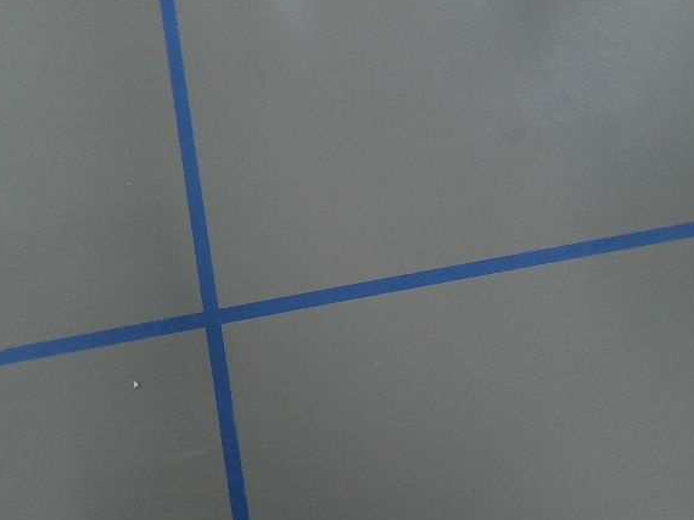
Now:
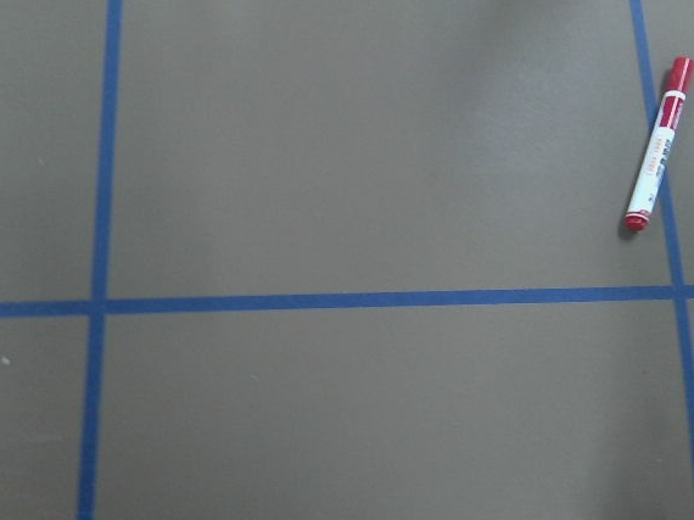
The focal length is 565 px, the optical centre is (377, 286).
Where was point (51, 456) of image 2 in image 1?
[196, 470]
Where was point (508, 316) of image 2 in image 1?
[620, 262]
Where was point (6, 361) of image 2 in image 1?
[136, 384]
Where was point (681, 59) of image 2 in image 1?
out of view
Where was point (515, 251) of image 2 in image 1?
[616, 195]
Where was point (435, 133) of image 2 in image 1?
[512, 88]
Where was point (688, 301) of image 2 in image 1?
out of view
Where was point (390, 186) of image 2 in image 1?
[477, 151]
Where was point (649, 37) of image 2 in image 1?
out of view
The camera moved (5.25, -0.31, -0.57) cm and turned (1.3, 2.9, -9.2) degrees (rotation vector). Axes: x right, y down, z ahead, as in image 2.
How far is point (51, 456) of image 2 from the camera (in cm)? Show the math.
In image 1: (196, 470)
Lens distortion: small
Without the rotation = (196, 470) rotated by (-1.3, -2.9, 9.2) degrees = (134, 453)
Parallax in x = 134 - 51 = 83 px
Pixels from centre = 134 - 377 = -243 px
Depth = (focal length · move right - pixels from centre · move ahead) / parallax = (565 · 5.25 - (-243) · (-0.57)) / 83 = (2966.25 - 138.51) / 83 = 2827.74 / 83 = 34.1 cm
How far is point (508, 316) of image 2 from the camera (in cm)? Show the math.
In image 1: (620, 262)
Lens distortion: small
Without the rotation = (620, 262) rotated by (-1.3, -2.9, 9.2) degrees = (587, 311)
Parallax in x = 587 - 508 = 79 px
Pixels from centre = 587 - 377 = 210 px
Depth = (focal length · move right - pixels from centre · move ahead) / parallax = (565 · 5.25 - 210 · (-0.57)) / 79 = (2966.25 - (-119.7)) / 79 = 3085.95 / 79 = 39.1 cm
